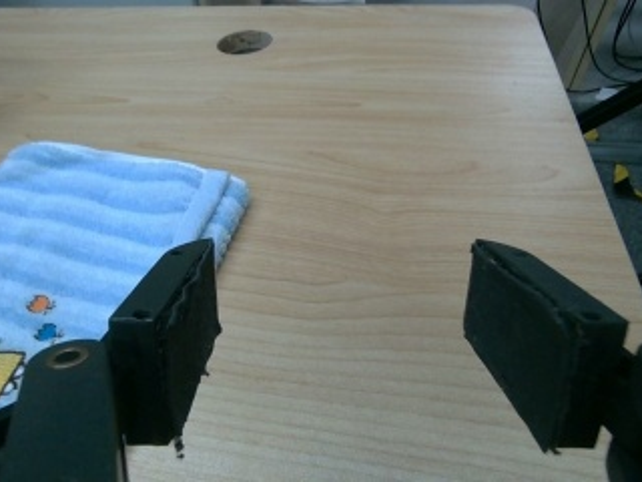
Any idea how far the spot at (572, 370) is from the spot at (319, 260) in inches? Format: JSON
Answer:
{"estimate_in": 5.8}
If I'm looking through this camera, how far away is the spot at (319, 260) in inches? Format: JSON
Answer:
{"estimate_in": 8.3}
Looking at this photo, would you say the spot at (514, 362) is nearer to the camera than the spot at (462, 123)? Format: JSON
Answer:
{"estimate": true}
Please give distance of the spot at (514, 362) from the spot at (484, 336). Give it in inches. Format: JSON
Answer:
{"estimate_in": 0.4}
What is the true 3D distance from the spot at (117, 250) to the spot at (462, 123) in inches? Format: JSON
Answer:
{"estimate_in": 8.5}
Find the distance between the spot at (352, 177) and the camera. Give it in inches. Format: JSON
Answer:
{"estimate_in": 9.8}
